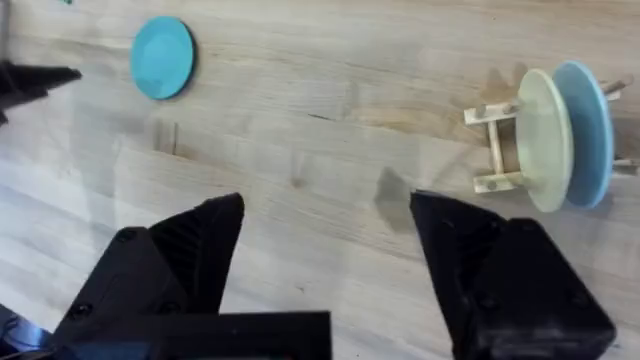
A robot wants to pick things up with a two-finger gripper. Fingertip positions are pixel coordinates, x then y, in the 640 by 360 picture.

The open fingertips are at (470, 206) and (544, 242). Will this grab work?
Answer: No

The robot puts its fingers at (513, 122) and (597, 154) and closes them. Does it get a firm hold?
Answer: Yes

